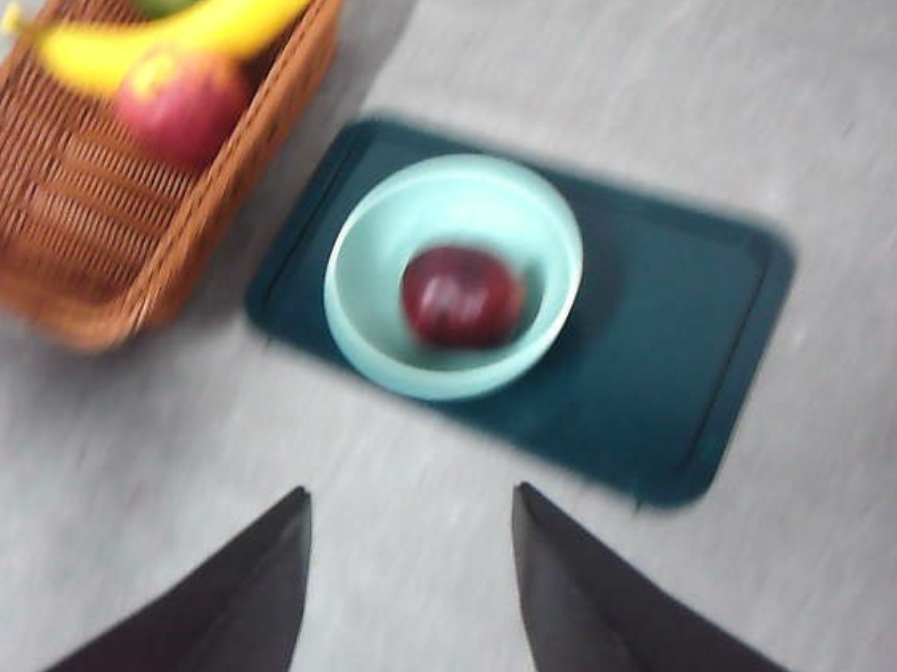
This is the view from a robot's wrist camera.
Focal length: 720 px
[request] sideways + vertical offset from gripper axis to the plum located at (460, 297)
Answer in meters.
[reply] 0.024 metres to the right, 0.031 metres down
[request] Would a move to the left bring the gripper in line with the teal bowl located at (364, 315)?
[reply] Yes
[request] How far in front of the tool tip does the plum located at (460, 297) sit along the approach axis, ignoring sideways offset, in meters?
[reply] 0.212 metres
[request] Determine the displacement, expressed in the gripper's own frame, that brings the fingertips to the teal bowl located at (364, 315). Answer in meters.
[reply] 0.022 metres to the left, 0.049 metres down, 0.236 metres forward
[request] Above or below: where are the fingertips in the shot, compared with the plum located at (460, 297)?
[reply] Below
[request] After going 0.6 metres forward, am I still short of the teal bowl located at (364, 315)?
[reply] No
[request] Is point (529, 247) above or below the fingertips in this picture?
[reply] Above
